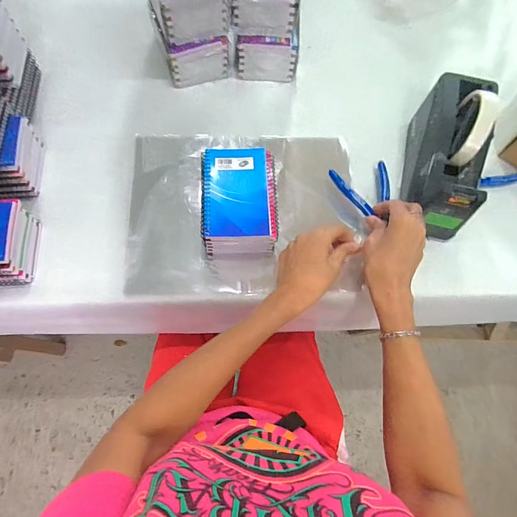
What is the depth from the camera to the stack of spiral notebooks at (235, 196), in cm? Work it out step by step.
Opposite edges: (239, 148), (239, 255)
Physical span parallel to the image plane ≈ 14.7 cm
Span in pixels = 255 - 148 = 107 px
Focal length ≈ 330 px
Distance from the camera = focal length × physical span / span in pixels = 330 × 14.7 / 107 = 45.3 cm
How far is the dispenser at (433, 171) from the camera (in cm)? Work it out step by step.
Opposite edges: (457, 73), (438, 240)
Physical span parallel to the image plane ≈ 22.7 cm
Span in pixels = √((457 - 438)² + (240 - 73)²) = 168 px
Distance from the camera = focal length × physical span / span in pixels = 330 × 22.7 / 168 = 44.6 cm
